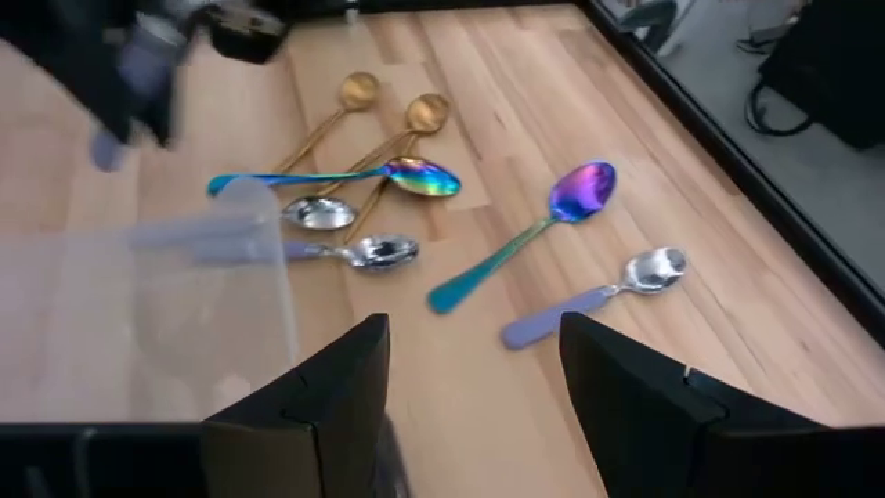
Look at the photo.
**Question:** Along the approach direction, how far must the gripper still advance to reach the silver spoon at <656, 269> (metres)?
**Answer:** 0.221m from the fingertips.

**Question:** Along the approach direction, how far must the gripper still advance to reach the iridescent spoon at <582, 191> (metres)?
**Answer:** 0.271m from the fingertips.

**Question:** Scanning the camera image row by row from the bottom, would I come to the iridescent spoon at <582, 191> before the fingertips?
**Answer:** No.

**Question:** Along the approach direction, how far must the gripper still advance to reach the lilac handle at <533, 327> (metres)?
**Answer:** 0.180m from the fingertips.

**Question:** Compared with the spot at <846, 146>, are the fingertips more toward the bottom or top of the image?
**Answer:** The fingertips are closer to the bottom edge than the spot at <846, 146>.

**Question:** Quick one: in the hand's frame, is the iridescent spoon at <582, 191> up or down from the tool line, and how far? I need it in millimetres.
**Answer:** Shift 28mm down.

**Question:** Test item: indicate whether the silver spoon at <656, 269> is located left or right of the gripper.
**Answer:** Right, as far as I can tell.

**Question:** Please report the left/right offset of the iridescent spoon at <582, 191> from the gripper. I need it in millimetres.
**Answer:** 108mm right.

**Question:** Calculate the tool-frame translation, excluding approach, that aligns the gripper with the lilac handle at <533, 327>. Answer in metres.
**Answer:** The gripper should go 0.055m right and 0.103m down.

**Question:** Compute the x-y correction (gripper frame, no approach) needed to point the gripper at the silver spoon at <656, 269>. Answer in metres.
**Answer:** Move the gripper 0.156m right and 0.077m down.

